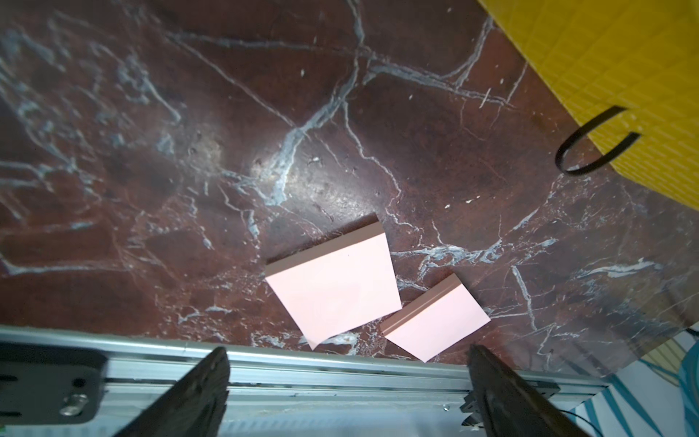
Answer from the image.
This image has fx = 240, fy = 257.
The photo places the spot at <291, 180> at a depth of 0.13 m.
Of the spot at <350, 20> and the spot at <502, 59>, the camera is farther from the spot at <502, 59>.
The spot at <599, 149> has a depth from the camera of 0.16 m.
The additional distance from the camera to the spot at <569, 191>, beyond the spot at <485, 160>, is 0.03 m.
